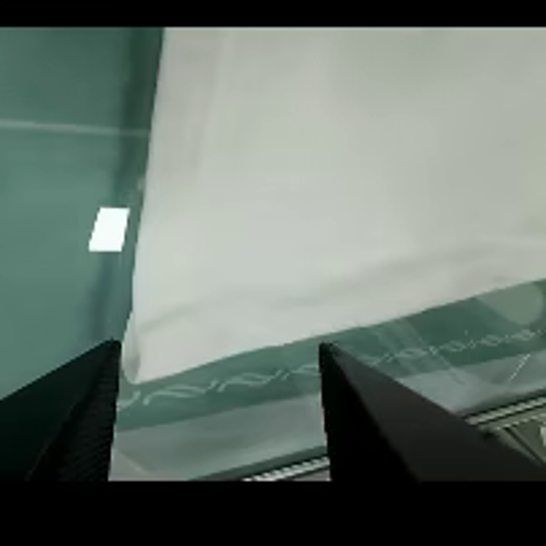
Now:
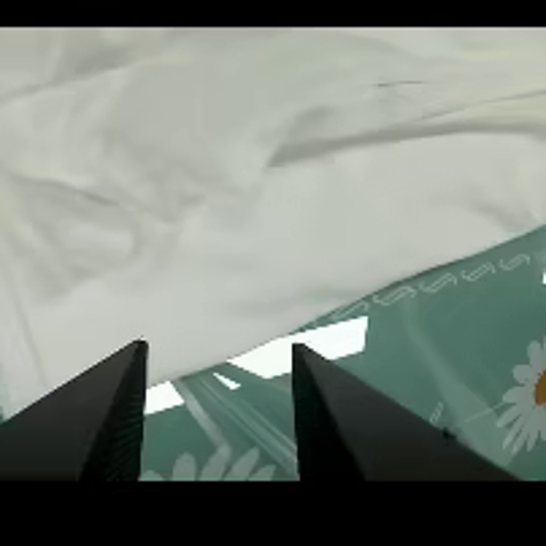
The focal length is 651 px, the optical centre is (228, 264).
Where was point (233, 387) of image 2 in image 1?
out of view
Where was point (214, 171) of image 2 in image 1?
out of view
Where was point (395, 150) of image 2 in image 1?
out of view
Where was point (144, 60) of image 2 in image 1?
out of view
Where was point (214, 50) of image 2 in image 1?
out of view
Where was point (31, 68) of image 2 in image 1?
out of view
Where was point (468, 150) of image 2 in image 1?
out of view
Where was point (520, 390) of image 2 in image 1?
out of view
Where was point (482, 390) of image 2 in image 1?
out of view
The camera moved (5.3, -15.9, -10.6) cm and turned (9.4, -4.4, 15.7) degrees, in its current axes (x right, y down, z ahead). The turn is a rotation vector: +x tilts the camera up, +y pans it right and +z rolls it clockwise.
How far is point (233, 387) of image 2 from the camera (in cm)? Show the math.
In image 1: out of view, so can't triangulate
Depth by eye ~ 30.7 cm
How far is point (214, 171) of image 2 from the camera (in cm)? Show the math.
In image 1: out of view, so can't triangulate
Depth by eye ~ 25.8 cm
